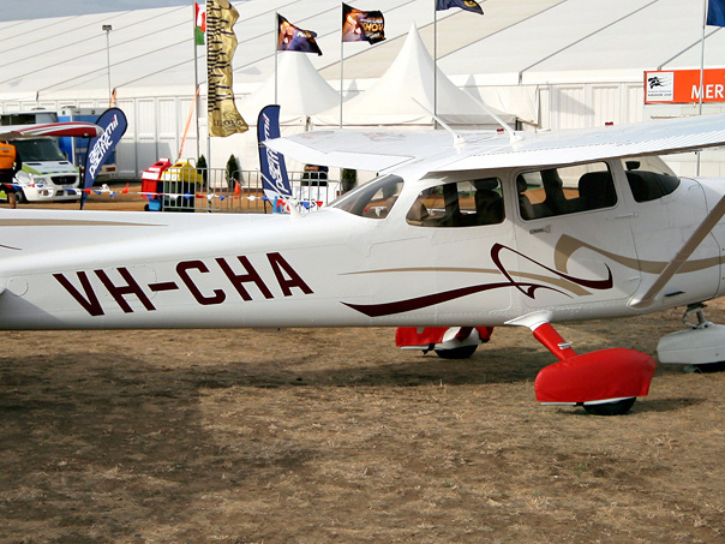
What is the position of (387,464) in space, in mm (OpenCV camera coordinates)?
(158, 1281, 6389)

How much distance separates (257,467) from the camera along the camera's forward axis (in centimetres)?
624

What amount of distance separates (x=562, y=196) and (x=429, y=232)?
3.79 feet

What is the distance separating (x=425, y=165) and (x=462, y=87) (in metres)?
22.3

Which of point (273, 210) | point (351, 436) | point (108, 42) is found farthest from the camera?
point (108, 42)

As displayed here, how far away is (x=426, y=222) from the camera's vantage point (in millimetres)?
7818

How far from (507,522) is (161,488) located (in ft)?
6.82

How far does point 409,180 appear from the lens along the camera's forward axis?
7.85 meters

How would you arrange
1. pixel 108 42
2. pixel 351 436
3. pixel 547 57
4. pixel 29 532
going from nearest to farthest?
pixel 29 532, pixel 351 436, pixel 547 57, pixel 108 42

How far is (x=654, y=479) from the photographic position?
6179 mm

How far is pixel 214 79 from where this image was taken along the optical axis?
22.1 metres

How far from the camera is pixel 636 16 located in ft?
103

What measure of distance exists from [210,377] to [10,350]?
2570mm

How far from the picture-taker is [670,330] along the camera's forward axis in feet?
36.0

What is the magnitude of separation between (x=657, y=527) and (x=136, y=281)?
13.3ft

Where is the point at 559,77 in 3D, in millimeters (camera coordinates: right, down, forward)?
(5626, -5589, 27777)

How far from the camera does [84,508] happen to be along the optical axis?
17.8 ft

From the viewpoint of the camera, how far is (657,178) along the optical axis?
8330 mm

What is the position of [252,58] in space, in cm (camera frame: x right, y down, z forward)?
(-448, -872, 3822)

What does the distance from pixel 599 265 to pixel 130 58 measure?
37.1m

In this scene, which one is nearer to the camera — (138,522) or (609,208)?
(138,522)

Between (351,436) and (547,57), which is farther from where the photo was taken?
(547,57)

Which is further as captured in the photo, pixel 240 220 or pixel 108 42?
pixel 108 42
